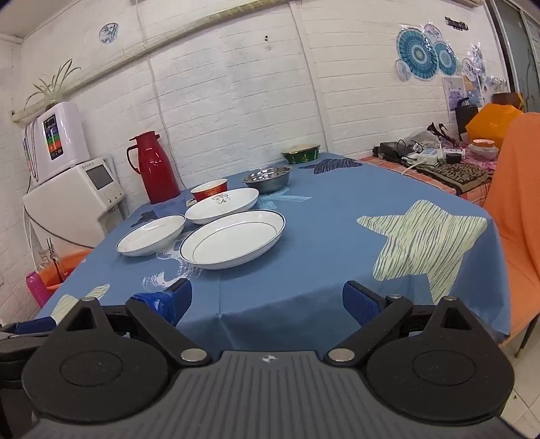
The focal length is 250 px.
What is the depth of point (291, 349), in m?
0.28
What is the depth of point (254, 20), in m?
0.86
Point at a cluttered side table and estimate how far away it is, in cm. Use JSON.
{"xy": [435, 162], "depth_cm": 83.5}
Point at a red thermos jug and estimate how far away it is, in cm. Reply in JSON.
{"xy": [154, 168], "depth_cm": 92.1}
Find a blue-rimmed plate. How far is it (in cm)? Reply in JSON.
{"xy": [233, 239], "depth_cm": 43.2}
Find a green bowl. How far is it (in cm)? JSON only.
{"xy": [301, 152], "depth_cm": 93.5}
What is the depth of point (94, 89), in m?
0.84
